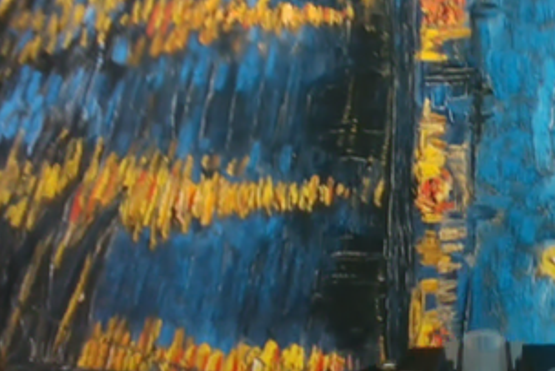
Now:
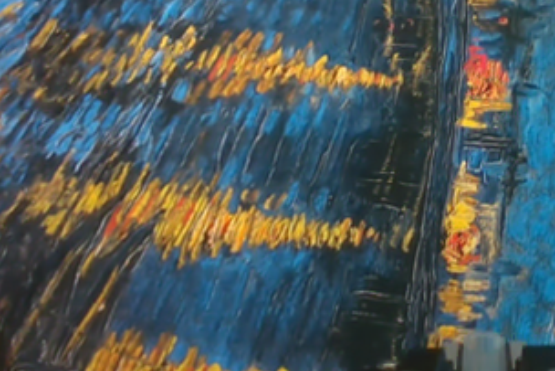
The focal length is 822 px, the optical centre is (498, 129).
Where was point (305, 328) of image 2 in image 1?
[288, 296]
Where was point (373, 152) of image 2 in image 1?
[332, 100]
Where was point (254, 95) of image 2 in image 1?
[198, 48]
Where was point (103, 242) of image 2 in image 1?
[70, 228]
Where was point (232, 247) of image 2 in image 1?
[202, 220]
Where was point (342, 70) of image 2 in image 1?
[287, 8]
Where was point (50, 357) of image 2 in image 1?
[40, 354]
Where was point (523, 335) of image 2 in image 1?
[504, 280]
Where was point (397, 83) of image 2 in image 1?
[347, 17]
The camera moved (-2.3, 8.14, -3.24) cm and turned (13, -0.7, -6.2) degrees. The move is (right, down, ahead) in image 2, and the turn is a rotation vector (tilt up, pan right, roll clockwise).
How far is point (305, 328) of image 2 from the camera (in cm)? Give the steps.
Same point in image 1: (288, 296)
Lens distortion: small
With the camera's turn undone = (288, 296) rotated by (-13, 0.7, 6.2) degrees = (255, 476)
Disparity in y = 476 - 328 = 148 px
Pixels from centre = 476 - 129 = 347 px
Depth = (focal length * move down - pixels from centre * move ahead) / disparity = (822 * 8.14 - 347 * (-3.24)) / 148 = (6691.08 - (-1124.28)) / 148 = 7815.36 / 148 = 52.8 cm
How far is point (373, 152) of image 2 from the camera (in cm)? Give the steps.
Same point in image 1: (332, 100)
Lens distortion: small
With the camera's turn undone = (332, 100) rotated by (-13, 0.7, 6.2) degrees = (334, 270)
Disparity in y = 270 - 152 = 118 px
Pixels from centre = 270 - 129 = 141 px
Depth = (focal length * move down - pixels from centre * move ahead) / disparity = (822 * 8.14 - 141 * (-3.24)) / 118 = (6691.08 - (-456.84)) / 118 = 7147.92 / 118 = 60.6 cm
